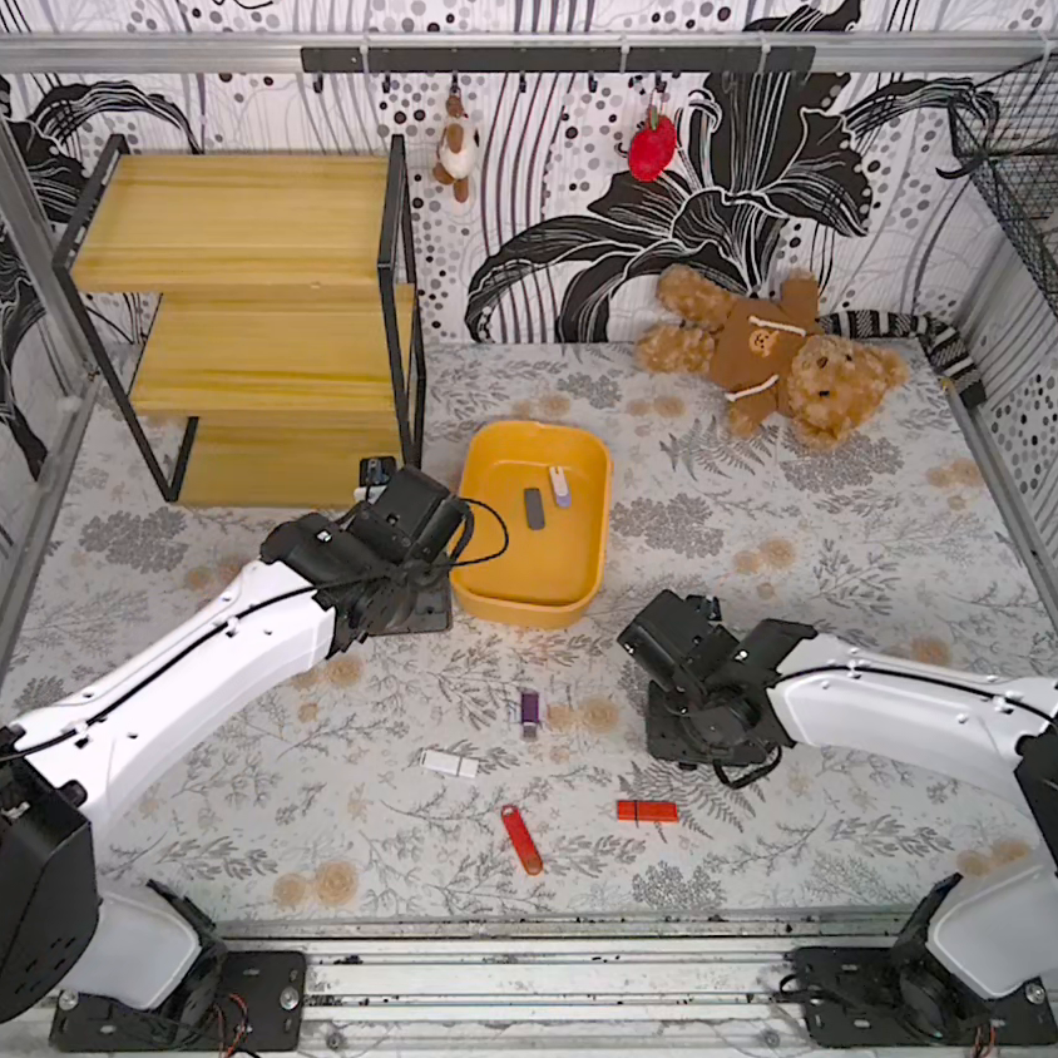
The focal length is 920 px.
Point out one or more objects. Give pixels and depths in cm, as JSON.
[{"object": "wooden shelf black frame", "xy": [287, 300], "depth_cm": 106.1}, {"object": "red hanging strawberry toy", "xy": [651, 148], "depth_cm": 96.1}, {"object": "brown teddy bear", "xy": [770, 355], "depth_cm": 111.7}, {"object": "striped plush tail", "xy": [948, 350], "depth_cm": 123.5}, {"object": "small hanging plush toy", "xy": [456, 148], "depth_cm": 94.7}]
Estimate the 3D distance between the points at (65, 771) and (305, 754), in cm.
48.4
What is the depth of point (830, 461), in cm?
111.7
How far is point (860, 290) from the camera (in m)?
1.216
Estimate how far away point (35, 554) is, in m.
1.062
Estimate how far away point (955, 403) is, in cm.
120.2
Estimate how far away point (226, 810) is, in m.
0.860
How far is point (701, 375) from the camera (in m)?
1.163
